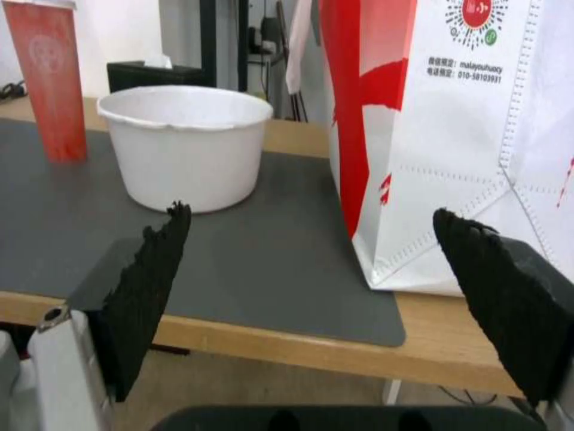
**How far into the scene is the spot at pixel (161,59), counting from the camera?
(a) 152.5 cm (b) 34.9 cm (c) 73.0 cm (d) 16.7 cm**
(c)

**How far do you reckon the spot at pixel (89,340) is from the white bowl @ (186,147)?
(a) 242.3 cm (b) 57.4 cm (c) 27.9 cm (d) 117.9 cm**
(c)

**Does the gap between the lens and the spot at pixel (219,131) exceed 20 cm?
(a) Yes (b) No**
(a)

**For this image, determine the depth of the white bowl @ (186,147).
(a) 347.4 cm (b) 32.7 cm (c) 158.0 cm (d) 71.8 cm**
(b)

**What's nearer the camera in this picture, the spot at pixel (221,138) or the spot at pixel (34,290)?
(a) the spot at pixel (34,290) (b) the spot at pixel (221,138)**
(a)

**Please identify which of the spot at pixel (186,336) and the spot at pixel (158,68) is nearest the camera.
(a) the spot at pixel (158,68) (b) the spot at pixel (186,336)**
(b)

